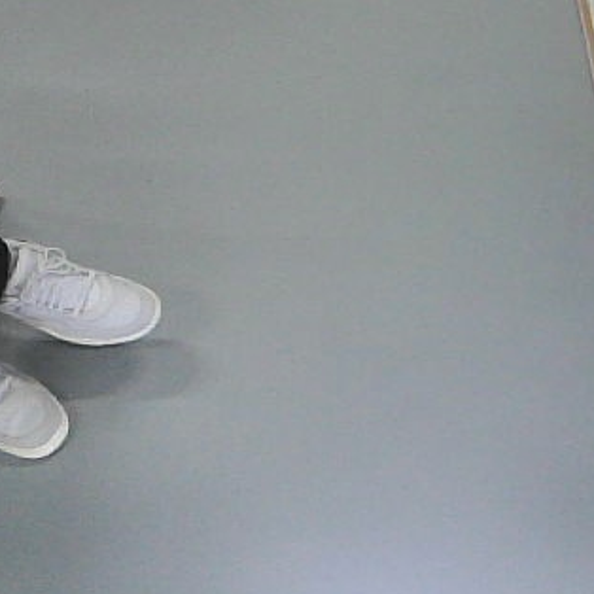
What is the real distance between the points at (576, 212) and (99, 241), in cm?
84.0
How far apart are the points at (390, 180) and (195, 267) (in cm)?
38.7
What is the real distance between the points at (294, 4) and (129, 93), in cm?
41.3
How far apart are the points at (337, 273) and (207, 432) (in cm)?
34.1
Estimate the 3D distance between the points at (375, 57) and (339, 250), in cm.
49.5
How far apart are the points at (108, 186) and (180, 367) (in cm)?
41.9
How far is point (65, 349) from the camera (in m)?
1.50
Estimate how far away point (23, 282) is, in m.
1.30
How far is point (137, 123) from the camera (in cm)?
182.0
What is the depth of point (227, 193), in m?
1.69
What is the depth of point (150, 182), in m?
1.71
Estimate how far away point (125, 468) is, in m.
1.38
